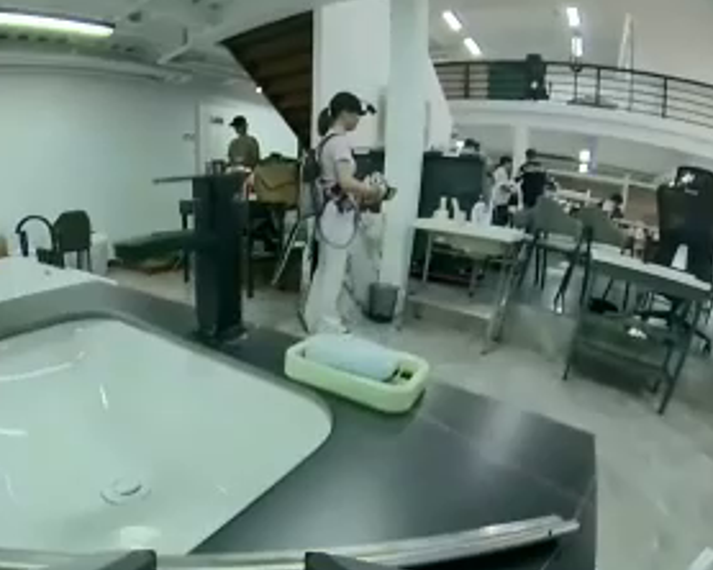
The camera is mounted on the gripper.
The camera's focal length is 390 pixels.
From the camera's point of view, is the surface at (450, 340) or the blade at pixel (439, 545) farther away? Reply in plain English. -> That's the surface at (450, 340).
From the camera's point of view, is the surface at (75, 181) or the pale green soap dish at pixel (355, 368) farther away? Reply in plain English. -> That's the surface at (75, 181).
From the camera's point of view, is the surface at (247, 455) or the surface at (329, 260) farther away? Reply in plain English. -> That's the surface at (329, 260).
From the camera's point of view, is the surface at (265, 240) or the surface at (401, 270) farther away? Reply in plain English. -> That's the surface at (265, 240).
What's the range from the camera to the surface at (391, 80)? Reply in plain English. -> It's 3.1 m away.
